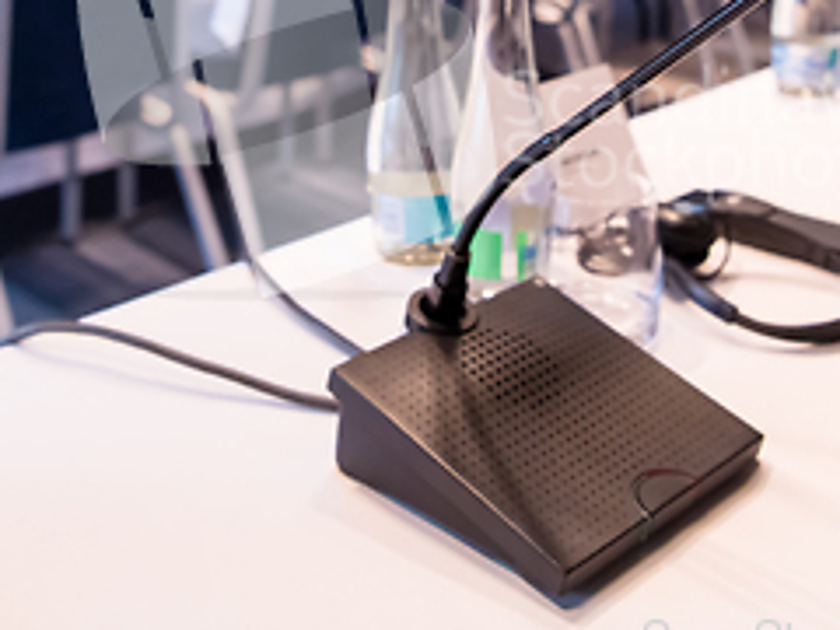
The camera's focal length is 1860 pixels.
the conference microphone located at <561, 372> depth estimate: 942 mm.
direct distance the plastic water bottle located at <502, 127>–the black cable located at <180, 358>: 237 mm.
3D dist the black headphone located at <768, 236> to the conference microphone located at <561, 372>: 281 mm.
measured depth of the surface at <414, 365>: 929 mm.
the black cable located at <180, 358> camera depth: 1031 mm.
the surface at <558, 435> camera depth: 902 mm.
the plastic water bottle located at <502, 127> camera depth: 1122 mm.
